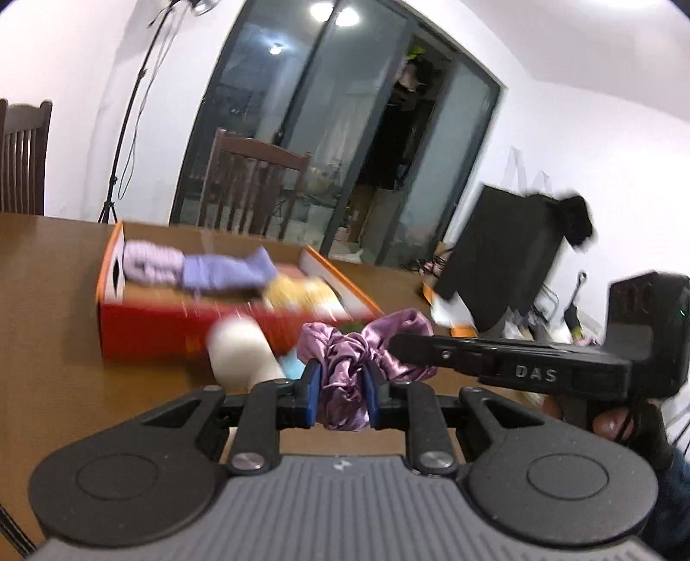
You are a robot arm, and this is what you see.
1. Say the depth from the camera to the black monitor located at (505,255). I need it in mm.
It's about 647 mm away.
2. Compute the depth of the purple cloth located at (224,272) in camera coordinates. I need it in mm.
It's roughly 425 mm from the lens.
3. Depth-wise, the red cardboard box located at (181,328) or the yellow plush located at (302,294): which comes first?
The red cardboard box.
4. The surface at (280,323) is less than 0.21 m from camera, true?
no
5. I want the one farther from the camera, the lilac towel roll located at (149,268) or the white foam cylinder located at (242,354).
Probably the lilac towel roll.
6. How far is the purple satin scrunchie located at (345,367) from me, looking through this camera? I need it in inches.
About 5.8 in.
